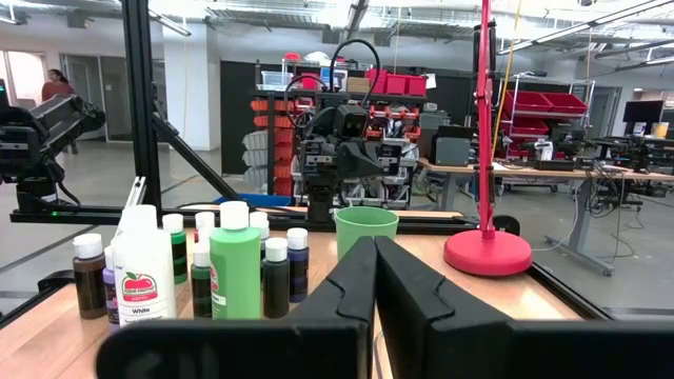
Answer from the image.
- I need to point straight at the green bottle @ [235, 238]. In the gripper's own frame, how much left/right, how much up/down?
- Left: 10.9 cm / down: 10.0 cm
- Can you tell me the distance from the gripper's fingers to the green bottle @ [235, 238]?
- Around 24.3 cm
